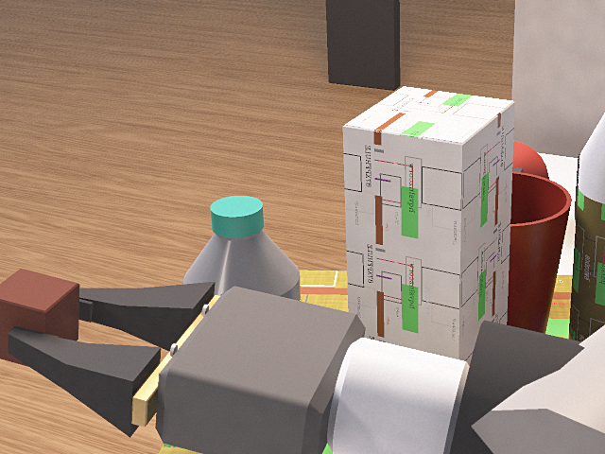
From the viewpoint of this photo, the box at (429,218) is 0.623 m away.
From the lens, the cube at (38,307) is about 0.447 m away.
The distance separating pixel (32,301) and the box at (429,218) is roughly 0.248 m.
The camera sees pixel (462,224) at a depth of 0.617 m.
Comparing pixel (569,221) with pixel (32,301), the object at greater depth is pixel (569,221).
From the camera, pixel (160,8) is more distant than pixel (583,387) by 4.890 m.
